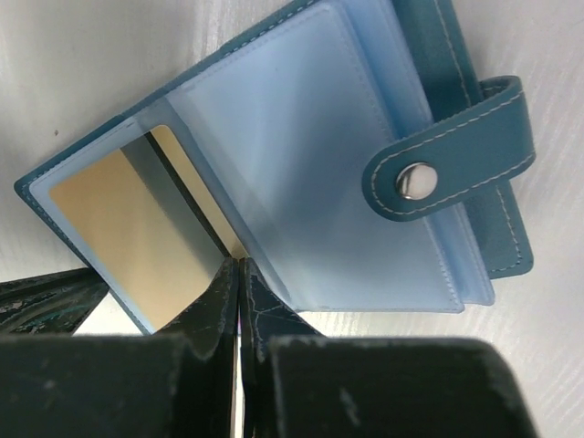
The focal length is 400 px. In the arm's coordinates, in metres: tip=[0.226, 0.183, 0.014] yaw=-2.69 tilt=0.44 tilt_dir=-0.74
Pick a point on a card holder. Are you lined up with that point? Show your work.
Card holder: at (305, 99)
Spot straight below the gripper: (242, 252)
Error right in the image ~ 0.021 m
Error up in the image ~ 0.062 m
Image right, in the arm's axes = (cos(yaw), sin(yaw)) = (cos(-2.69), sin(-2.69)) = (-0.900, -0.436)
Image up, in the arm's axes = (-sin(yaw), cos(yaw)) = (0.436, -0.900)
Move = error right * image right + error up * image up = 0.021 * (-0.900, -0.436) + 0.062 * (0.436, -0.900) = (0.008, -0.065) m
New position = tip + move = (0.226, 0.183) + (0.008, -0.065) = (0.234, 0.118) m
Length of the move = sqrt(0.008**2 + (-0.065)**2) = 0.065 m
Lined up (within 0.02 m)? 0.065 >= 0.02, so no
